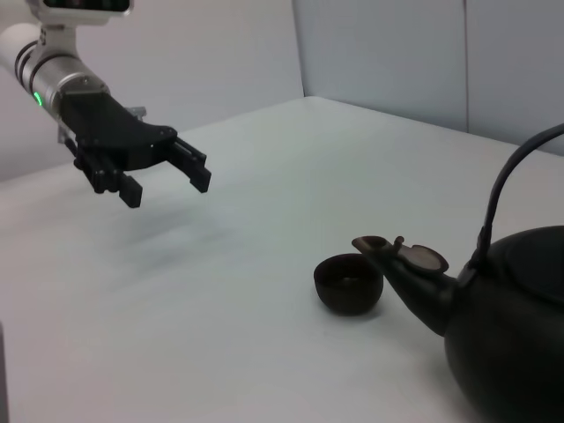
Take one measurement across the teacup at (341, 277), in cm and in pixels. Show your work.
Physical size ≈ 5.4 cm
Edge pixels: (324, 260), (371, 309)
Size in the image = √((371 - 324)² + (309 - 260)²) = 68 px
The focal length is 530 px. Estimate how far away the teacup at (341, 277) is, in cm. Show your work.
Distance = focal length × physical size / size in the image = 530 × 5.4 / 68 = 42.1 cm
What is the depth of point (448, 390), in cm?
31.5
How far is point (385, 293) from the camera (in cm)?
41.2
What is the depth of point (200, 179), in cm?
48.6
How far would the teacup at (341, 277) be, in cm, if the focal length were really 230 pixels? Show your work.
Distance = focal length × physical size / size in the image = 230 × 5.4 / 68 = 18.3 cm
